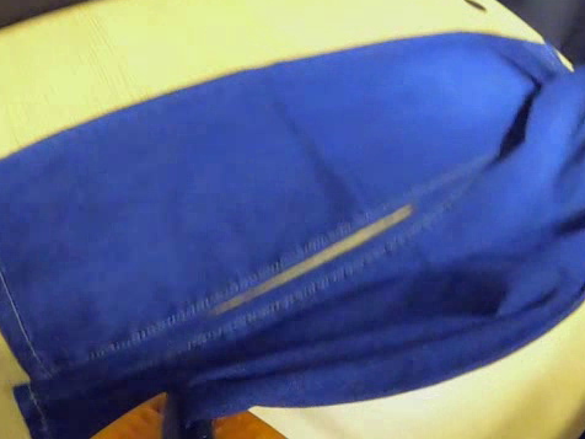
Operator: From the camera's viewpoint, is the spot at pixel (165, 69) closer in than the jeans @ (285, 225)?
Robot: no
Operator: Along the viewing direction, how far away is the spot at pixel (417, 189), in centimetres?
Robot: 29.4 centimetres
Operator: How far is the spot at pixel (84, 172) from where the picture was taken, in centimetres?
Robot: 24.2 centimetres
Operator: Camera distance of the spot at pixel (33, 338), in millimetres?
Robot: 186 millimetres
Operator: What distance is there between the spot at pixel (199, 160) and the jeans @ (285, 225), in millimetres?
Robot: 80 millimetres
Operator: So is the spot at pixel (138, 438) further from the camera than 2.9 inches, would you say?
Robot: yes
